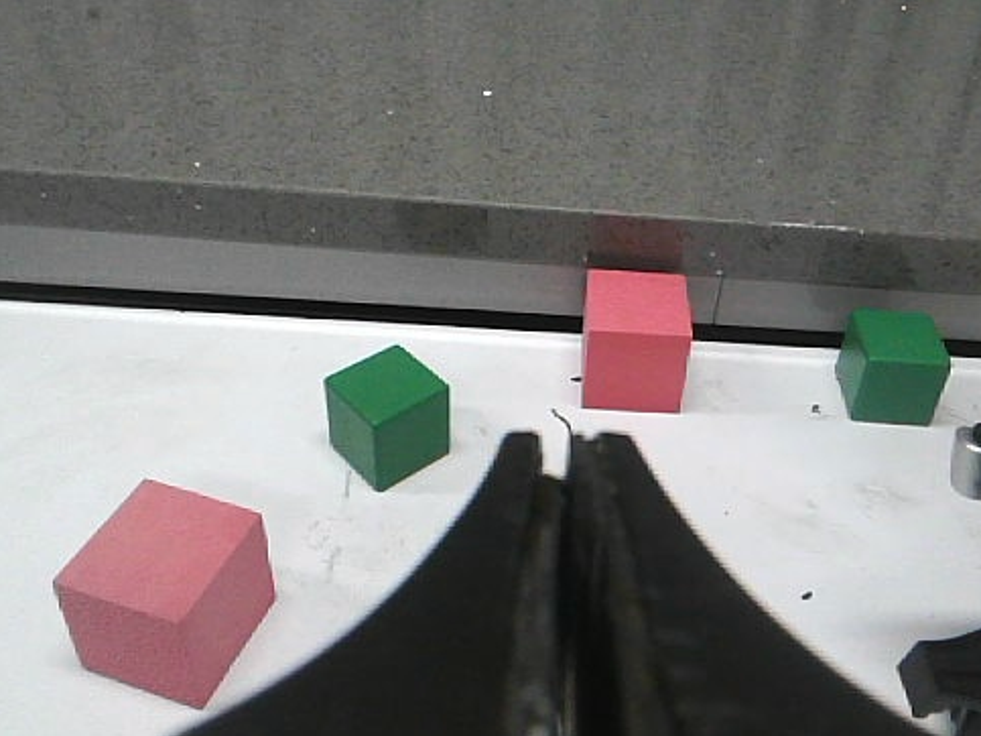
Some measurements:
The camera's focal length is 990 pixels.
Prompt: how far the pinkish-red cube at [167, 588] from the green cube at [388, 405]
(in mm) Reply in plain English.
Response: From the pinkish-red cube at [167, 588] to the green cube at [388, 405] it is 141 millimeters.

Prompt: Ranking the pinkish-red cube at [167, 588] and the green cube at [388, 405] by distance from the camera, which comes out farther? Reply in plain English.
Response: Of the two, the pinkish-red cube at [167, 588] and the green cube at [388, 405], the farther is the green cube.

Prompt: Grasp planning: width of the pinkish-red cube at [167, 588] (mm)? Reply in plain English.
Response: The estimated width of the pinkish-red cube at [167, 588] is 79 millimeters.

